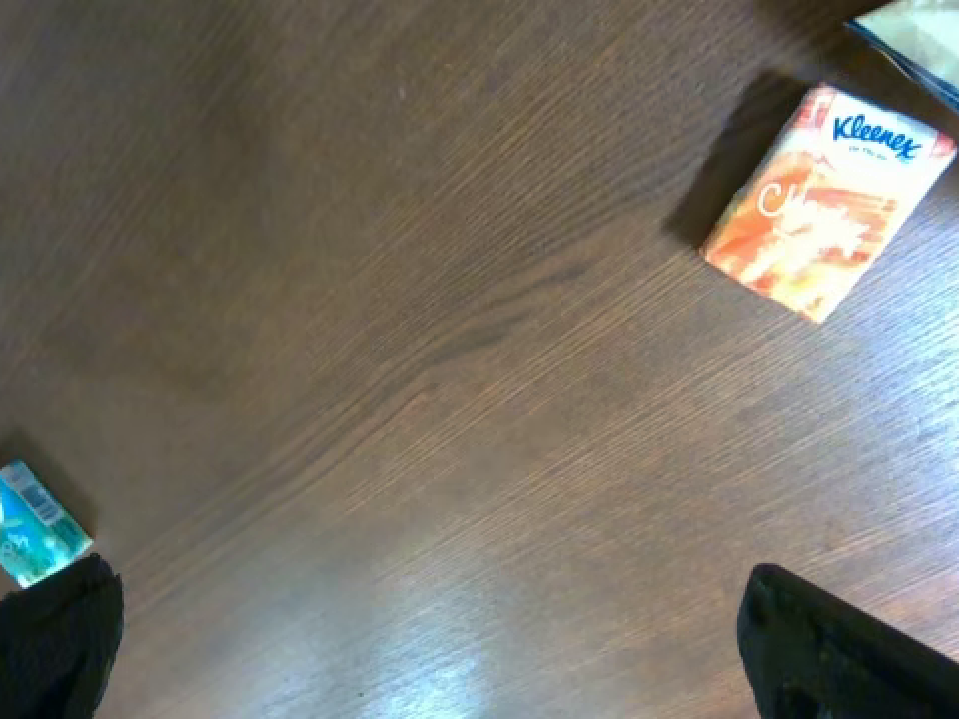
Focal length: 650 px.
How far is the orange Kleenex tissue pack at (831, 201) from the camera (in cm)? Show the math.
Actual size ≈ 5.3 cm
Opposite edges: (768, 157), (888, 240)
Apparent size = √((888 − 768)² + (240 − 157)²) = 146 px
Depth = focal length × actual size ÷ apparent size = 650 × 5.3 ÷ 146 = 23.6 cm
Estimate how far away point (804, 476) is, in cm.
30.2
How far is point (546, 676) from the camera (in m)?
0.38
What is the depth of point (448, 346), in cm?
32.8
